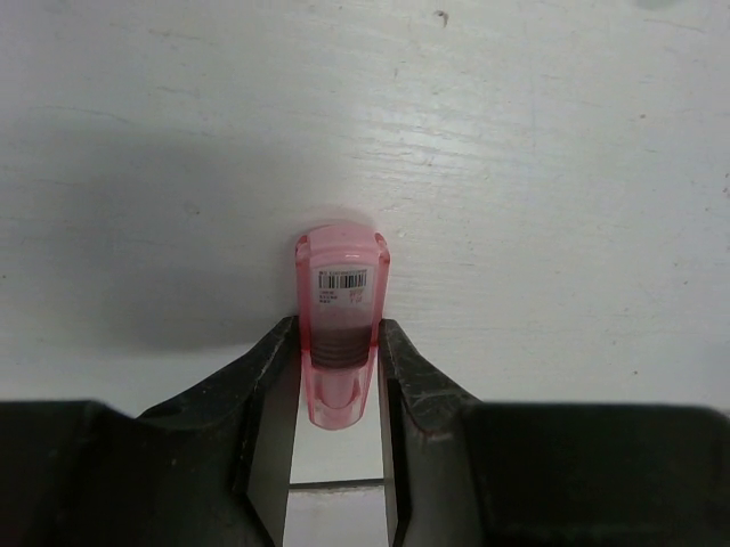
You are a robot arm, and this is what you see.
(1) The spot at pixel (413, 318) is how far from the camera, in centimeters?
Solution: Depth: 15.9 cm.
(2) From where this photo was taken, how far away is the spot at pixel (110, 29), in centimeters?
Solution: Approximately 9.6 cm.
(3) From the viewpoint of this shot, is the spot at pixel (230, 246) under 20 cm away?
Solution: Yes.
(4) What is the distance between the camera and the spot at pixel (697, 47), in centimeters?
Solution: 12.1 cm, roughly.
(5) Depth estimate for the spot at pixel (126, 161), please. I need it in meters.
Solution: The spot at pixel (126, 161) sits about 0.112 m away.
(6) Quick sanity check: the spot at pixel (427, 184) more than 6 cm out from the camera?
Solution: Yes.
